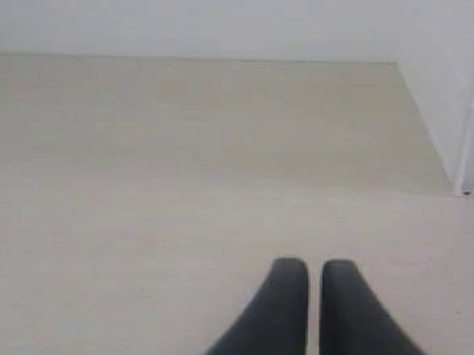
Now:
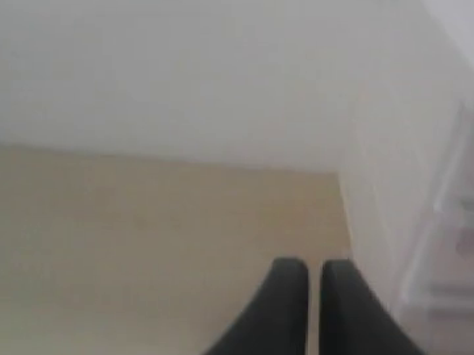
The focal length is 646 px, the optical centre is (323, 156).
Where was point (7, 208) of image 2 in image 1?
[87, 104]
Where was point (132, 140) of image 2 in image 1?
[193, 46]
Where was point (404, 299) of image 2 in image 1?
out of view
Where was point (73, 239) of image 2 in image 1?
[150, 121]
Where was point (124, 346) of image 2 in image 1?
[210, 188]
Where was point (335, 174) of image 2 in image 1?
[390, 62]
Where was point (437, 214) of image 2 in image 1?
out of view
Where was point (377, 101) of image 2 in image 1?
out of view
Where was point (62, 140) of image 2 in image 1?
[129, 53]
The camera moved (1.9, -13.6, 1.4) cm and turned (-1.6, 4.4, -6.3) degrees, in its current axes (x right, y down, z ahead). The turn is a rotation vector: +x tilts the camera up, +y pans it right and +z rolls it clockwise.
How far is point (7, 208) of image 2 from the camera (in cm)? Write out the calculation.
Match in image 1: (87, 104)
Lens distortion: small
With the camera's turn undone = (87, 104) rotated by (1.6, -4.4, 6.3) degrees = (37, 55)
Disparity in y = 55 − 208 = -153 px
Pixels from centre = 55 − 156 = -101 px
Depth = (focal length × move down − pixels from centre × move ahead) / disparity = (646 × (-13.6) − (-101) × 1.4) / (-153) = (-8785.6 − (-141.4)) / (-153) = -8644.2 / (-153) = 56.5 cm
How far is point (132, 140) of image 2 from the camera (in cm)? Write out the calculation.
Match in image 1: (193, 46)
Lens distortion: small
With the camera's turn undone = (193, 46) rotated by (1.6, -4.4, 6.3) degrees = (154, 8)
Disparity in y = 8 − 140 = -132 px
Pixels from centre = 8 − 156 = -148 px
Depth = (focal length × move down − pixels from centre × move ahead) / disparity = (646 × (-13.6) − (-148) × 1.4) / (-132) = (-8785.6 − (-207.2)) / (-132) = -8578.4 / (-132) = 65.0 cm
